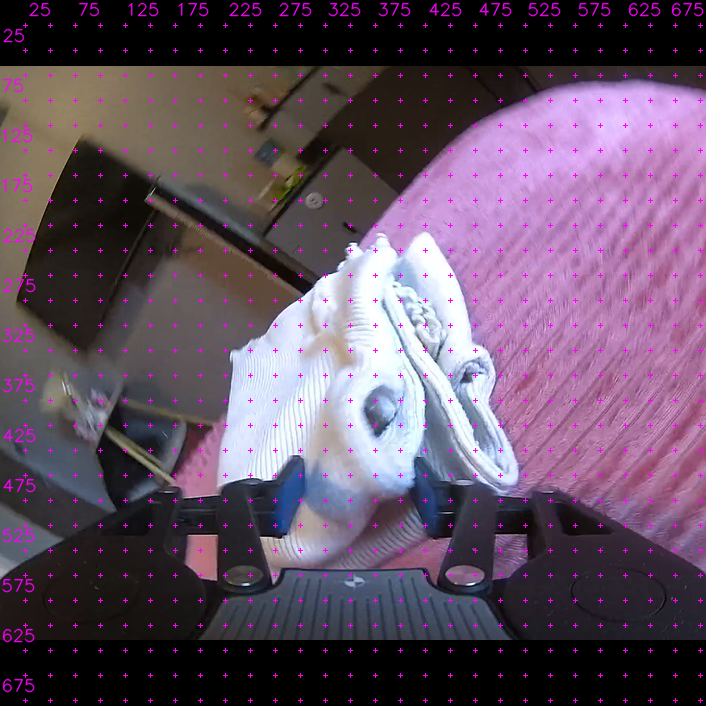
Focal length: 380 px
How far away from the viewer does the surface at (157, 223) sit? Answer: 1.49 meters
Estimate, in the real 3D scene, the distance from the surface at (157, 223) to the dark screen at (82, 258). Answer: 0.42 meters
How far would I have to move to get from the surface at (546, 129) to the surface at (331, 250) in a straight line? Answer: 1.05 meters
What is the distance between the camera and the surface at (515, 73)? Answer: 1.08 meters
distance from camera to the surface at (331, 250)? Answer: 1.25 meters
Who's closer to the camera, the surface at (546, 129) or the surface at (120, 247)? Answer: The surface at (546, 129)
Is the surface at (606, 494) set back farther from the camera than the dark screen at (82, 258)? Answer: No
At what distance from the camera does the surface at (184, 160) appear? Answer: 1.31 meters
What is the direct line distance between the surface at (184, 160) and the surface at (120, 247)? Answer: 0.49 meters
